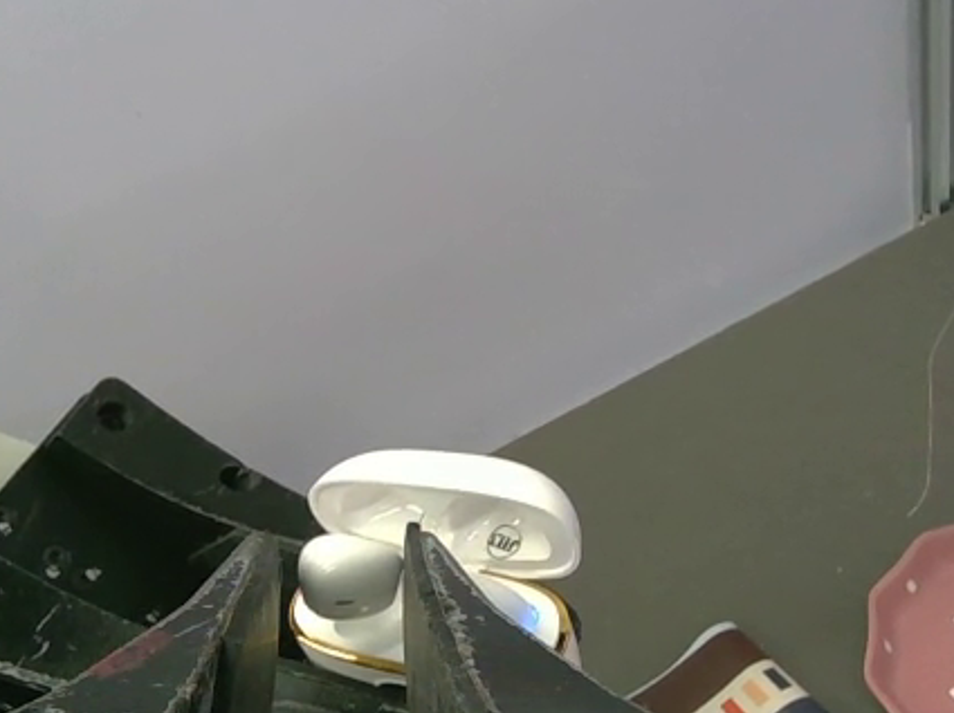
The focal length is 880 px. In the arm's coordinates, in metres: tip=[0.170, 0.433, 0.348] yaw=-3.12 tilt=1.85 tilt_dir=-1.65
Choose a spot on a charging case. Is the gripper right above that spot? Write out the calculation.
Charging case: at (508, 525)
Going straight down, the gripper lands at: (352, 571)
Offset right in the picture ≈ 0.027 m
Offset up in the picture ≈ 0.008 m
Picture right, in the arm's axes = (cos(yaw), sin(yaw)) = (cos(-3.12), sin(-3.12)) = (-1.000, -0.022)
Picture up, in the arm's axes = (-sin(yaw), cos(yaw)) = (0.022, -1.000)
Move = offset right × picture right + offset up × picture up = 0.027 × (-1.000, -0.022) + 0.008 × (0.022, -1.000) = (-0.027, -0.009) m
New position = tip + move = (0.170, 0.433) + (-0.027, -0.009) = (0.143, 0.424) m
Distance to move = √((-0.027)² + (-0.009)²) = 0.028 m
Lined up (within 0.02 m)? 0.028 ≥ 0.02, so no
